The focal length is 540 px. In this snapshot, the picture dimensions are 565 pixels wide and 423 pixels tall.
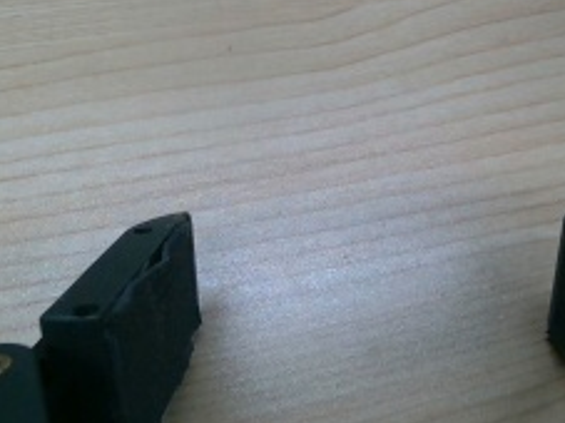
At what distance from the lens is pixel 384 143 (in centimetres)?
12.5

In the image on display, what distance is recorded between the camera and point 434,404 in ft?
0.312

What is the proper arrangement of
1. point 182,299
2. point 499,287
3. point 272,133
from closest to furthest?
point 182,299 < point 499,287 < point 272,133

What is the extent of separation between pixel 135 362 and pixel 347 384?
4.4cm

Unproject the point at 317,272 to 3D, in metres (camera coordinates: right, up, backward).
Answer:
(0.007, -0.012, -0.110)

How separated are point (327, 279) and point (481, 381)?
0.115 feet

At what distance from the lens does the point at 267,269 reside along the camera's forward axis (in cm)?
11.1

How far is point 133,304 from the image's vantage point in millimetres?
68

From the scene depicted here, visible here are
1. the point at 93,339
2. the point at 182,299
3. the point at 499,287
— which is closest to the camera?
the point at 93,339

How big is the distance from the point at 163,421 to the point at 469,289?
6.3cm

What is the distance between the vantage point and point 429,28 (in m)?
0.144

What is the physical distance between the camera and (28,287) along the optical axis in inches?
4.42

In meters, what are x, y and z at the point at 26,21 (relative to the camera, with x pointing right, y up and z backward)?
(-0.070, 0.052, -0.154)

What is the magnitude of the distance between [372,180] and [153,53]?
68 mm

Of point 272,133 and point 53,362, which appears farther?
point 272,133

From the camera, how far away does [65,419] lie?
66 millimetres

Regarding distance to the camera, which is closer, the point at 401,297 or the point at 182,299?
the point at 182,299

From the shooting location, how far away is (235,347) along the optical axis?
103mm

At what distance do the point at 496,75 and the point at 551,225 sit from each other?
44 mm

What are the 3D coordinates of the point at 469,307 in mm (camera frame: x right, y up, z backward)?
(37, -19, -104)

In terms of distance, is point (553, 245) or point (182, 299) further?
point (553, 245)

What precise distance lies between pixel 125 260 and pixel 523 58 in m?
0.114

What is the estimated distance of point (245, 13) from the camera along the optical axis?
151 mm
